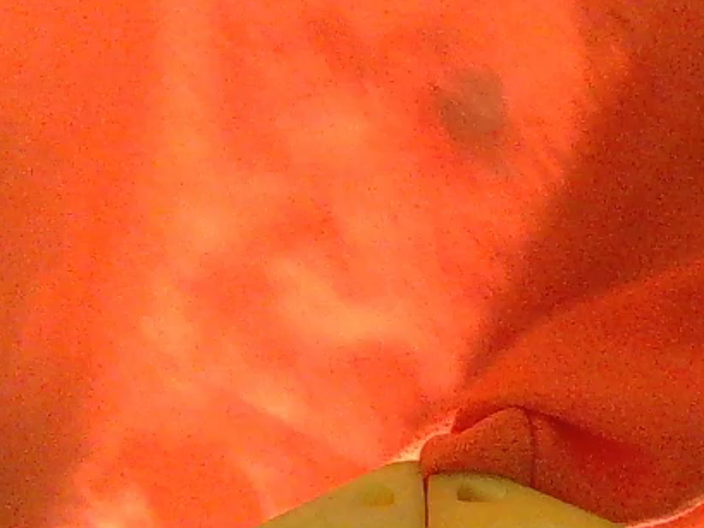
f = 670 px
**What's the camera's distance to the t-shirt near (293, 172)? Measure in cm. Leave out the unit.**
22.3

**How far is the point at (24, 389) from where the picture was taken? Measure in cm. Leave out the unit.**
31.8

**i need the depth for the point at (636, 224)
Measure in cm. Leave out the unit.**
16.6

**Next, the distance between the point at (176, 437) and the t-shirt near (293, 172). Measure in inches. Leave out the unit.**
4.7

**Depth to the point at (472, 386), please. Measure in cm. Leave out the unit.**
19.3

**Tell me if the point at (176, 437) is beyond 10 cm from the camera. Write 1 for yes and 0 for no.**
1

